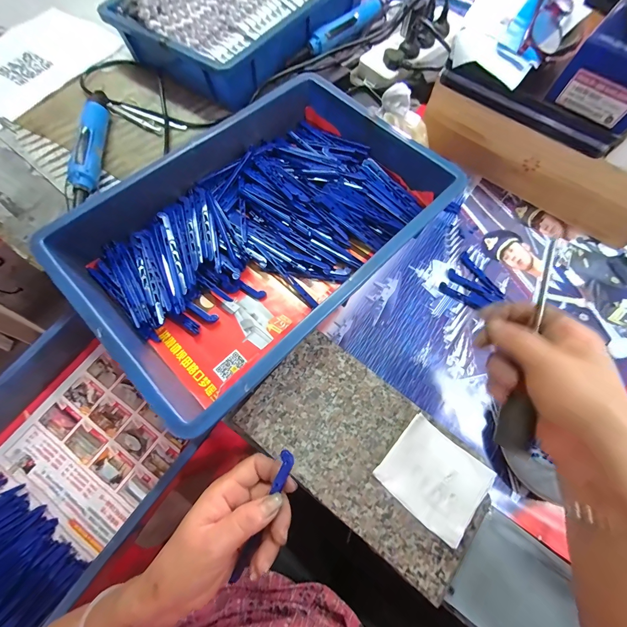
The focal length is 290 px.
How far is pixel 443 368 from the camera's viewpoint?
0.352 m

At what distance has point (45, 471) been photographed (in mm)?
448

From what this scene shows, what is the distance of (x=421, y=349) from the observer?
36.1 cm

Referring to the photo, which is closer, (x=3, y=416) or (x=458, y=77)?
(x=458, y=77)

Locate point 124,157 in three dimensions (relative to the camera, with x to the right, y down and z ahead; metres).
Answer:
(-0.304, -0.251, 0.473)

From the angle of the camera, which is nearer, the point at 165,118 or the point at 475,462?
the point at 475,462

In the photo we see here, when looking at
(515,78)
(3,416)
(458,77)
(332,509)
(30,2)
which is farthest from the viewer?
(30,2)

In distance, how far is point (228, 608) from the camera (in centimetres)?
31.9

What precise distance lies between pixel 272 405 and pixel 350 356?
0.100m

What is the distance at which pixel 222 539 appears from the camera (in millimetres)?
218

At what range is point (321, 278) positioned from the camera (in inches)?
15.03

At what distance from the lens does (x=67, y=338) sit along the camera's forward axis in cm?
46.4

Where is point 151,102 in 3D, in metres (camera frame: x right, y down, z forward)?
(-0.282, -0.367, 0.512)

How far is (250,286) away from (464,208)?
0.339 metres

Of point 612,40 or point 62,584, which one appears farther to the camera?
point 62,584

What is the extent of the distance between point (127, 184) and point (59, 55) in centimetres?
48.7

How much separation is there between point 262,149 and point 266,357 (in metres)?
0.328

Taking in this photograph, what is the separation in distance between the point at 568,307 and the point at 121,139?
0.715 meters

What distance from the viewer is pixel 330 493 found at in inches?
11.03

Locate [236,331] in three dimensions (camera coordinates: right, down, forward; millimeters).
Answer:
(-93, 21, 356)

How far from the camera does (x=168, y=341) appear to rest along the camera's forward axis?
0.351 metres

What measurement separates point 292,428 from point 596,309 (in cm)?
42.0

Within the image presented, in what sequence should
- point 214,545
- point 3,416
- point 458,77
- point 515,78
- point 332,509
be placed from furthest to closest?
point 3,416, point 458,77, point 515,78, point 332,509, point 214,545
